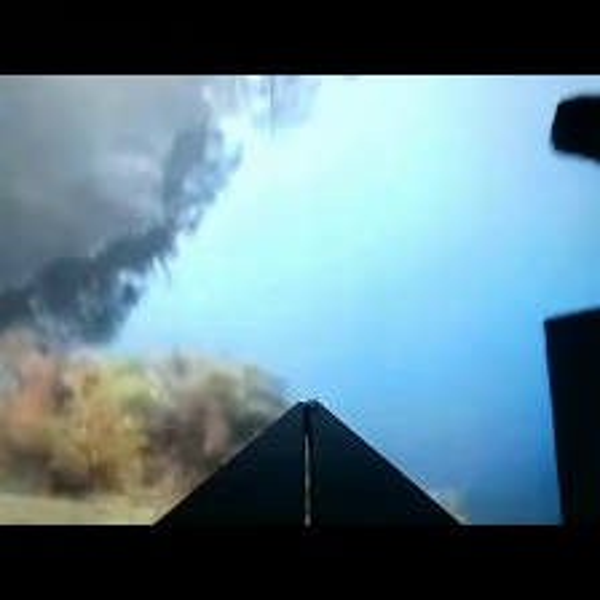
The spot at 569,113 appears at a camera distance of 0.402 m.
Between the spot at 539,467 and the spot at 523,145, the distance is 0.201 m.
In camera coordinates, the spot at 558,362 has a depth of 0.399 m.
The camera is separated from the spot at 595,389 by 0.395 m.
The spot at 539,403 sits 0.400 m from the camera.
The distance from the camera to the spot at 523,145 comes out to 0.401 m.
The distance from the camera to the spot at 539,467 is 0.399 m.
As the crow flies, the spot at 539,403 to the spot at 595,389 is 0.034 m.
